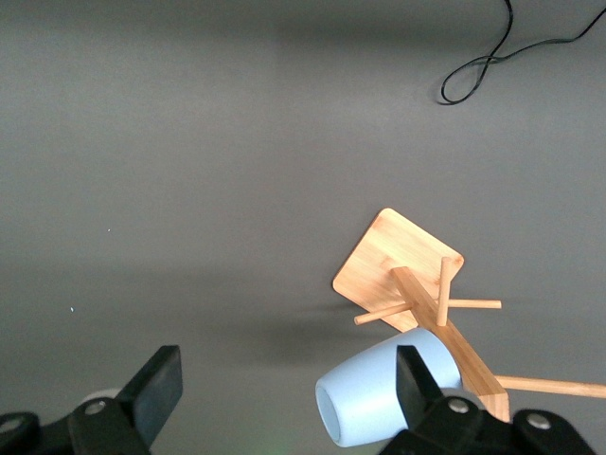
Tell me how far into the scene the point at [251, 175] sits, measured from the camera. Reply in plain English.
Approximately 58.3cm.
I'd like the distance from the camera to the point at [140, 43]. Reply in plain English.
55.1cm, roughly.
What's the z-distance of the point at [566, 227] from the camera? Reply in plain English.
Close to 58.6cm.
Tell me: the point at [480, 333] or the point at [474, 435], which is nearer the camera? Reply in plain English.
Looks like the point at [474, 435].
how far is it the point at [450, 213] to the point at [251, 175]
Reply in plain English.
It's about 32.4cm.
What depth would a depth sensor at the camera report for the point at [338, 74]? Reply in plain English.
About 55.3cm.
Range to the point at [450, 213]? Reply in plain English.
Roughly 58.6cm from the viewpoint.
